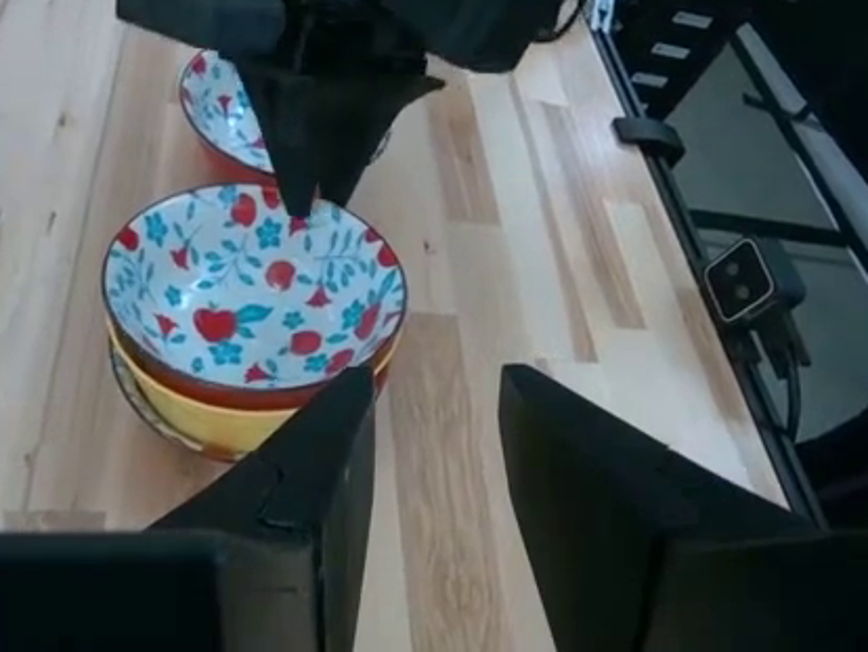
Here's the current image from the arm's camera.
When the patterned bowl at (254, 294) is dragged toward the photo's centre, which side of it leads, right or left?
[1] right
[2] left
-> [1] right
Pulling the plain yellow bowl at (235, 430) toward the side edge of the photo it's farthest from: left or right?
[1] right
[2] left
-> [1] right
